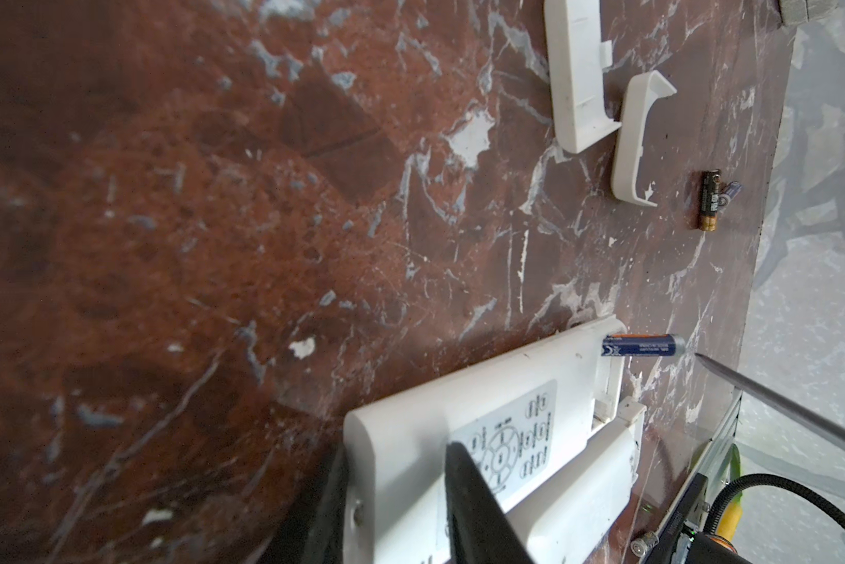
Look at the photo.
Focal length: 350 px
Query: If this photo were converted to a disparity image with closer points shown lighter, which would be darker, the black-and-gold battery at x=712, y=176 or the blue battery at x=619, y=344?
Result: the black-and-gold battery
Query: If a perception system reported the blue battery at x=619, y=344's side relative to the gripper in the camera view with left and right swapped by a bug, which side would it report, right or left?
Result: left
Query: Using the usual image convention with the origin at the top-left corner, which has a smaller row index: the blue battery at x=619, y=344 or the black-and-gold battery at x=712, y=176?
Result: the black-and-gold battery
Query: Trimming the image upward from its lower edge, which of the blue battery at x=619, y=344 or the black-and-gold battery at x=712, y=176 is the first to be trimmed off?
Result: the blue battery
